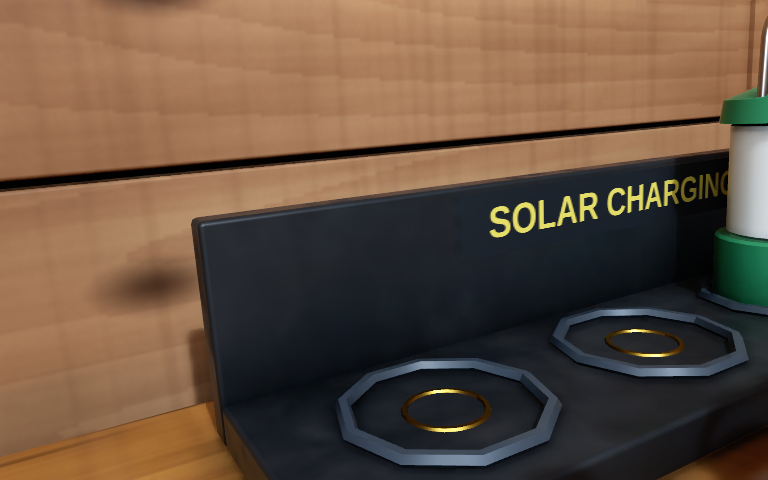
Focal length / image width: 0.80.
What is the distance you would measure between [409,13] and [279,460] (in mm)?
358

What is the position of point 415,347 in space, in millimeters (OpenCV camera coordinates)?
(19, 64, 366)

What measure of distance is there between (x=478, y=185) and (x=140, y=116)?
0.222 meters

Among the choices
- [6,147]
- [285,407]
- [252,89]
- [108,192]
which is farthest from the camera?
[252,89]

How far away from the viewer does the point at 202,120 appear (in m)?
0.419

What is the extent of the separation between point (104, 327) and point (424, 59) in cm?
31.1

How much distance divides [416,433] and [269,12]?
12.07 inches

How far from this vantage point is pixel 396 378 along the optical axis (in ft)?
1.088

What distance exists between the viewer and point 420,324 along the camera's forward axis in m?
0.365

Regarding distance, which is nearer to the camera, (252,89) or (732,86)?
(252,89)

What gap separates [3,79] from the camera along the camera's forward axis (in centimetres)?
36.1

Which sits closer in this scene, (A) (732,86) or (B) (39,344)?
(B) (39,344)

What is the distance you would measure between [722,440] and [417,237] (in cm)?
18.1

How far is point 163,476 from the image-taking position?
0.297m

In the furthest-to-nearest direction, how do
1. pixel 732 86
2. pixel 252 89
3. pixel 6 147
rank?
pixel 732 86, pixel 252 89, pixel 6 147

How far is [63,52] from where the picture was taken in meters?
0.374

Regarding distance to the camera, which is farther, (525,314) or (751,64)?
(751,64)

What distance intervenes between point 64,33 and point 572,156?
435 millimetres

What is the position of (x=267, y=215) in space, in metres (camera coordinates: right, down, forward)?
(-0.059, -0.012, 0.311)

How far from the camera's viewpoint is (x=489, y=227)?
380 millimetres

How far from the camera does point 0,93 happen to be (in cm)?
36.1

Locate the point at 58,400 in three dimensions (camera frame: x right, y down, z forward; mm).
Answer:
(-211, 104, 399)

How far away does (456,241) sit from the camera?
37.0 cm
